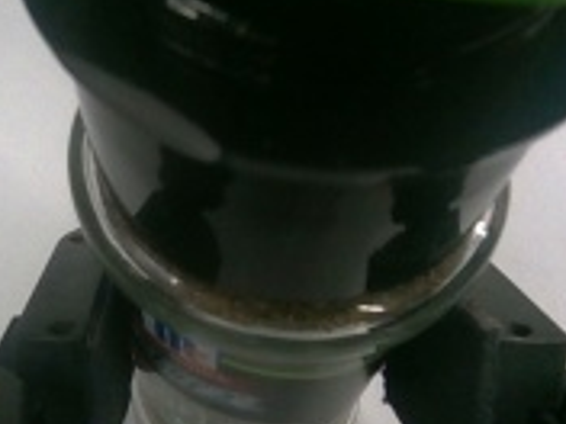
**Where in the image do you see a black cap, and how far from the camera (in cm)? If something is missing from the image, reply 'absent'.**
column 319, row 59, 4cm

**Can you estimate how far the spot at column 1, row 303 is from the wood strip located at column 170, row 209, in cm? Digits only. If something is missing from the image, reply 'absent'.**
absent

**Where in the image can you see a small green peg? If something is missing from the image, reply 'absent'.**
absent

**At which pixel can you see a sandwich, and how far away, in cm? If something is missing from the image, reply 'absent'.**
absent

**At which pixel can you see a spice jar, and how far away, in cm? If something is missing from the image, reply 'absent'.**
column 246, row 409, 7cm

**I need to know: is the spot at column 175, row 399 nearer the camera than the spot at column 43, row 94 is?**
Yep.

